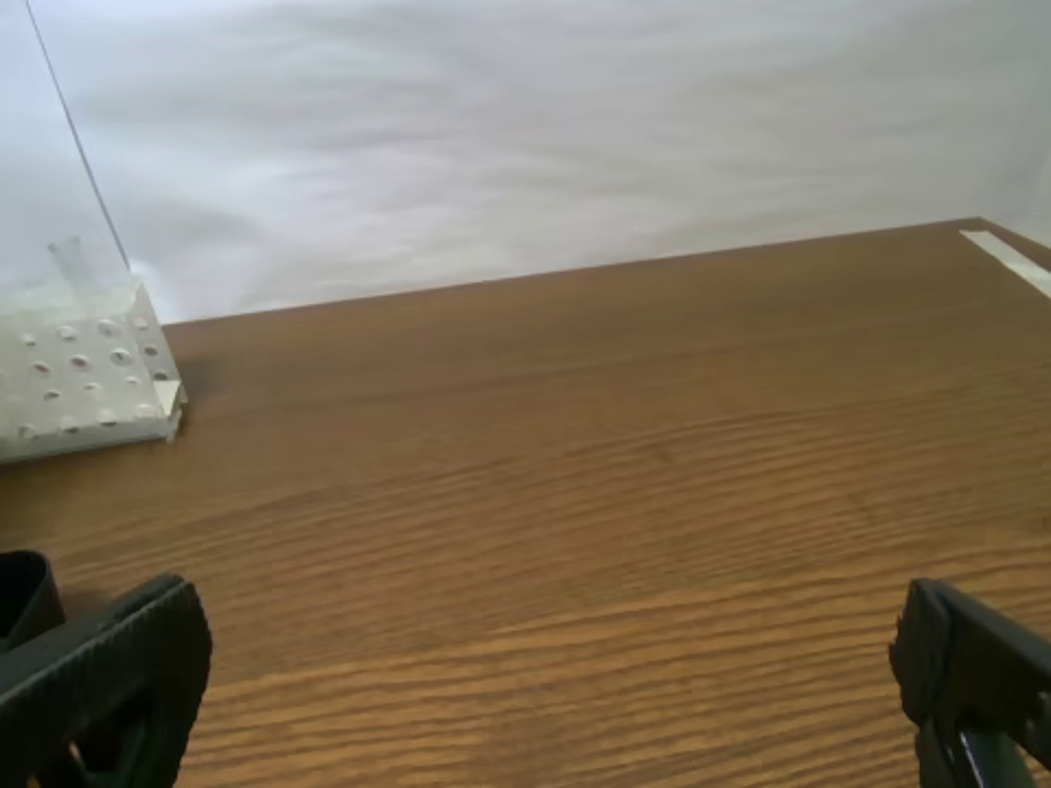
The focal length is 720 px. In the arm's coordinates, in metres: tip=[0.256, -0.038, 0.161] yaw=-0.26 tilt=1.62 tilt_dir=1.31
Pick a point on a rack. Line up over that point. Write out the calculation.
Rack: at (5, 379)
Spot straight below the gripper: below the image
Error right in the image: about -0.342 m
Error up in the image: about 0.268 m
Image right, in the arm's axes = (cos(yaw), sin(yaw)) = (cos(-0.26), sin(-0.26)) = (0.966, -0.257)
Image up, in the arm's axes = (-sin(yaw), cos(yaw)) = (0.257, 0.966)
Move = error right * image right + error up * image up = -0.342 * (0.966, -0.257) + 0.268 * (0.257, 0.966) = (-0.261, 0.347) m
Target = tip + move = (0.256, -0.038) + (-0.261, 0.347) = (-0.005, 0.309) m
Distance to move = sqrt((-0.261)^2 + 0.347^2) = 0.434 m
Lined up before the move (within 0.02 m)? 0.434 >= 0.02, so no
